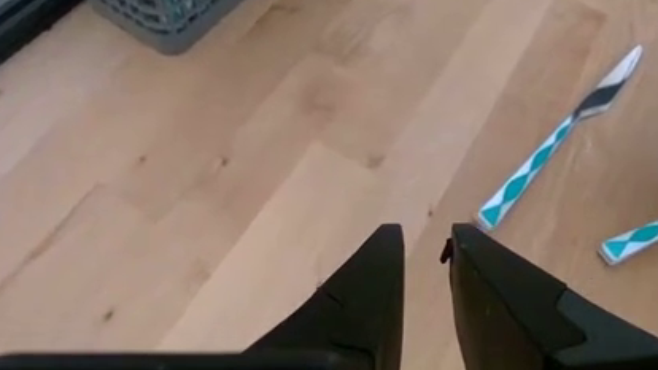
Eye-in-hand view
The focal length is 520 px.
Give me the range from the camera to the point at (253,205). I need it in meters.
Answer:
0.332 m
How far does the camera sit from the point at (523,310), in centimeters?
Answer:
6.6 cm
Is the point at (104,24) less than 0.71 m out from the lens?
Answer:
Yes
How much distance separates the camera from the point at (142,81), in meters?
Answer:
0.367 m
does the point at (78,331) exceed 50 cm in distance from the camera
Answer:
No
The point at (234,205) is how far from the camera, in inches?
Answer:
13.0 in
